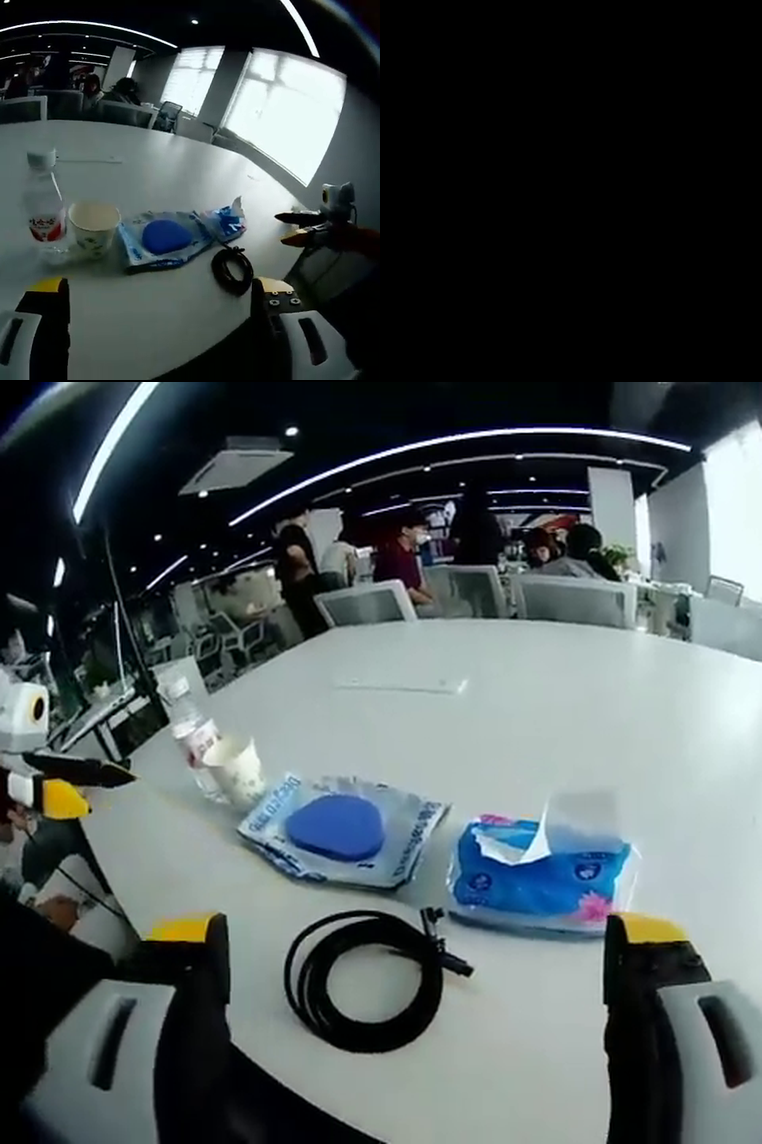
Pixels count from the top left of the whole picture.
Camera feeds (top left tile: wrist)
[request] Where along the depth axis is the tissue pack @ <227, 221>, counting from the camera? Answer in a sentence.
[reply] That's 0.433 meters.
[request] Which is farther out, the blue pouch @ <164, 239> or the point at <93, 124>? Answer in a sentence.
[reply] I'd go with the point at <93, 124>.
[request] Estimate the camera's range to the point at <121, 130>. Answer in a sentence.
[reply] The point at <121, 130> sits about 0.849 meters away.
